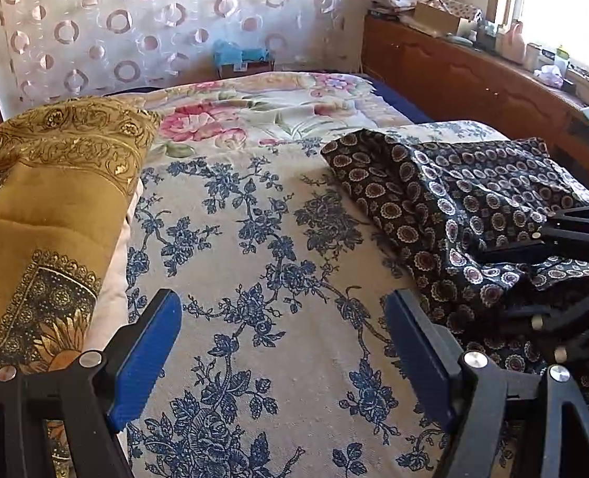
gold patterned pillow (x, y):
(8, 227)
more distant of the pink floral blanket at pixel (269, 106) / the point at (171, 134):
pink floral blanket at pixel (269, 106)
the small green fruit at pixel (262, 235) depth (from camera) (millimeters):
Not found
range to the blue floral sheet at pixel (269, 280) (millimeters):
202
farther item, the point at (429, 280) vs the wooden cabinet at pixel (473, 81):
wooden cabinet at pixel (473, 81)
